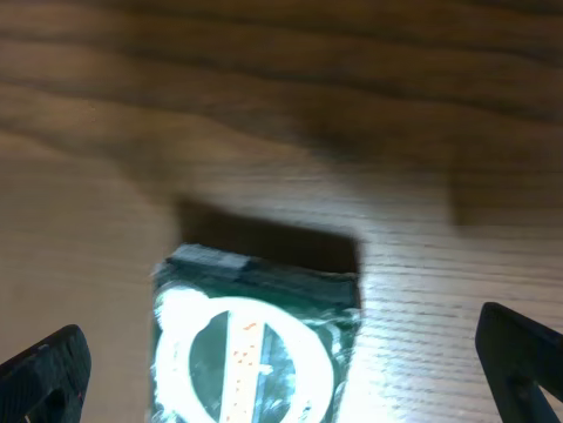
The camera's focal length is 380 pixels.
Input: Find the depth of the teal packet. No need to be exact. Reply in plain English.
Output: The camera is separated from the teal packet by 0.11 m.
